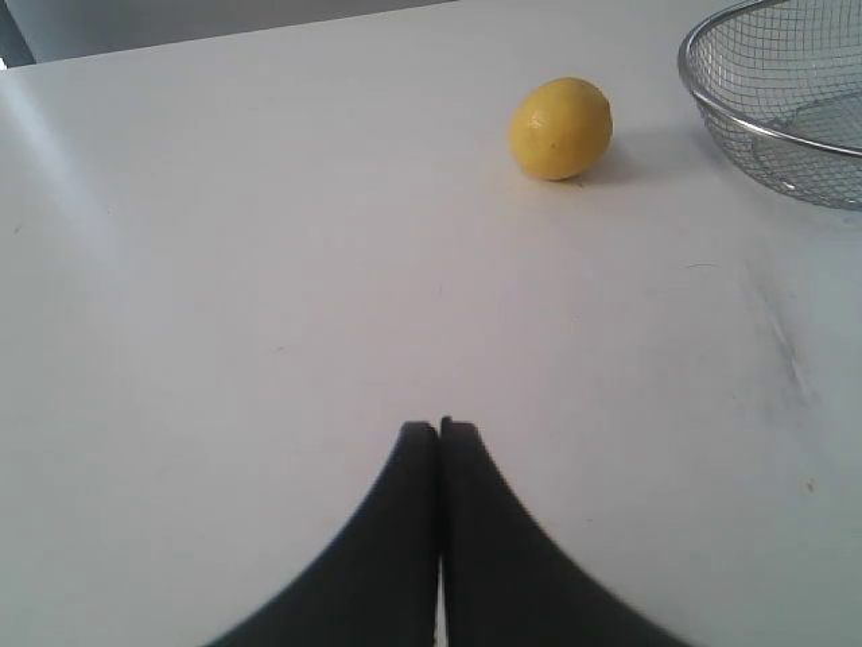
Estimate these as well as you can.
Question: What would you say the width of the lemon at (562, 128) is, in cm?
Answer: 6.1 centimetres

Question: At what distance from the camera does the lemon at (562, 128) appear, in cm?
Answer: 37.3 centimetres

